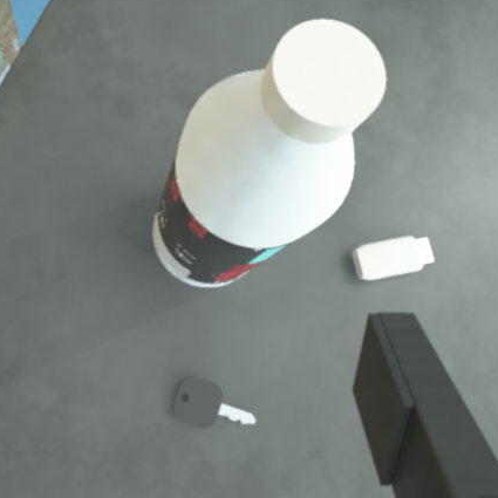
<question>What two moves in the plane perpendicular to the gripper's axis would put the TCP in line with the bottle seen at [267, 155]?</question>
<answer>Jog 1.3 inches to the right and 0.5 inches up.</answer>
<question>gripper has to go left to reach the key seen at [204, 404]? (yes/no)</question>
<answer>No.</answer>
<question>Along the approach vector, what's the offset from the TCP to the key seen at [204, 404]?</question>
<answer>5.0 inches along the approach axis.</answer>
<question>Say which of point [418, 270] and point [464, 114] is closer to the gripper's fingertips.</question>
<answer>point [418, 270]</answer>
